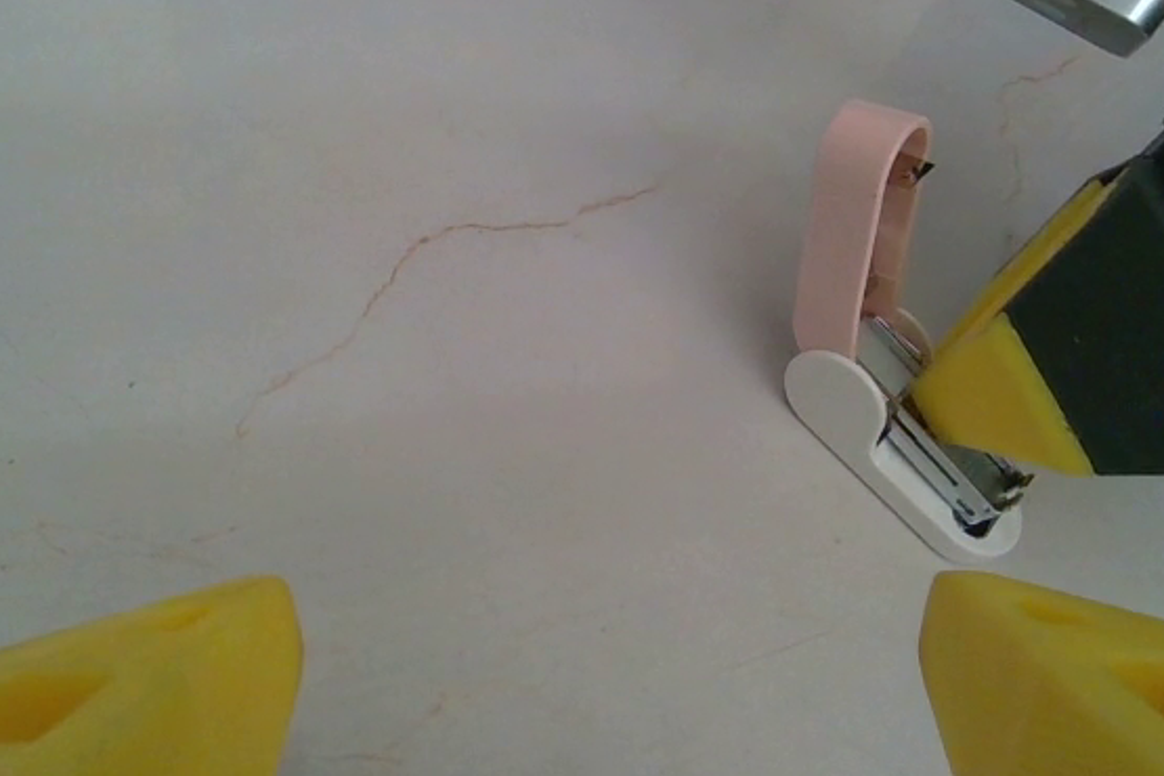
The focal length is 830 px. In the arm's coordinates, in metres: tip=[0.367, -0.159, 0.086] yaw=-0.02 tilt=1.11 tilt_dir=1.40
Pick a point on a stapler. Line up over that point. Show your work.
Stapler: at (900, 437)
Where the gripper would land: (494, 726)
Gap right in the image ~ 0.088 m
Gap up in the image ~ 0.062 m
Image right, in the arm's axes = (cos(yaw), sin(yaw)) = (cos(-0.02), sin(-0.02)) = (1.000, -0.020)
Image up, in the arm's axes = (-sin(yaw), cos(yaw)) = (0.020, 1.000)
Move = gap right * image right + gap up * image up = 0.088 * (1.000, -0.020) + 0.062 * (0.020, 1.000) = (0.089, 0.060) m
New position = tip + move = (0.367, -0.159) + (0.089, 0.060) = (0.456, -0.099) m
Distance to move = sqrt(0.089**2 + 0.060**2) = 0.107 m
Lined up before the move (within 0.02 m)? 0.107 >= 0.02, so no
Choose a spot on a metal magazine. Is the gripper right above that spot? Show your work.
Metal magazine: at (953, 475)
Where the gripper would land: (494, 726)
Gap right in the image ~ 0.100 m
Gap up in the image ~ 0.054 m
Image right, in the arm's axes = (cos(yaw), sin(yaw)) = (cos(-0.02), sin(-0.02)) = (1.000, -0.020)
Image up, in the arm's axes = (-sin(yaw), cos(yaw)) = (0.020, 1.000)
Move = gap right * image right + gap up * image up = 0.100 * (1.000, -0.020) + 0.054 * (0.020, 1.000) = (0.101, 0.052) m
New position = tip + move = (0.367, -0.159) + (0.101, 0.052) = (0.468, -0.107) m
Distance to move = sqrt(0.101**2 + 0.052**2) = 0.114 m
Lined up (within 0.02 m)? 0.114 >= 0.02, so no
